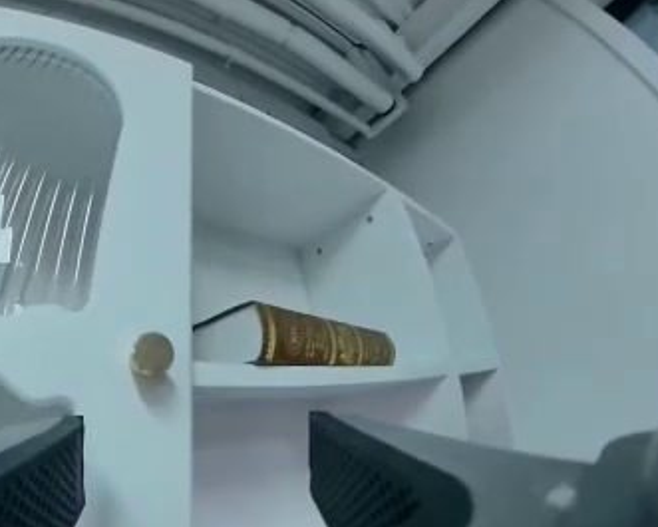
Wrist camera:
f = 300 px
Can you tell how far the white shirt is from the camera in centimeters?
no white shirt in this image

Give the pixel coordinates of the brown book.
column 303, row 339

